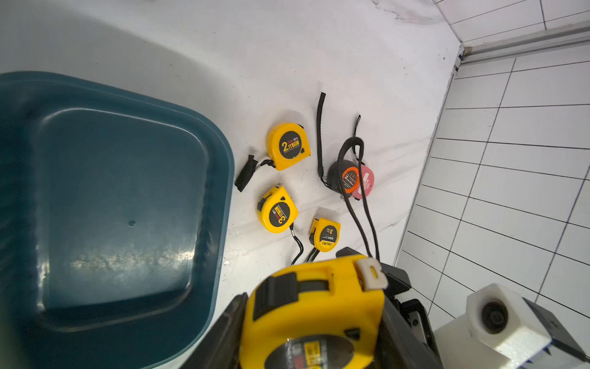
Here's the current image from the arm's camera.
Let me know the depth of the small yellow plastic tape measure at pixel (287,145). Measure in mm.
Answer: Somewhere near 281 mm.
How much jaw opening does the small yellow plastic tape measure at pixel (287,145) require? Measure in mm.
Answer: 60 mm wide.
